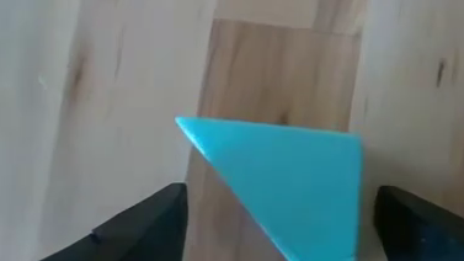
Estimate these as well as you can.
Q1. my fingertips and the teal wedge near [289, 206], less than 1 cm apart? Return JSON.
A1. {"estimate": false}

